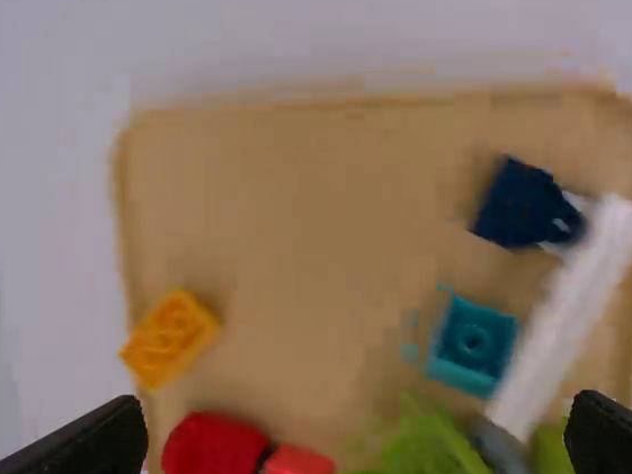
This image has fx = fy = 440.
Q1. If I'm facing the camera, should I look to my right or left of the orange brick at <170, 339> to find the teal brick at <473, 345>?
A1. Left.

Q2. To crop away whatever lies beyond the orange brick at <170, 339>, on the side opposite the teal brick at <473, 345>, which edge of the image would you trim, left or right?
A2. Left.

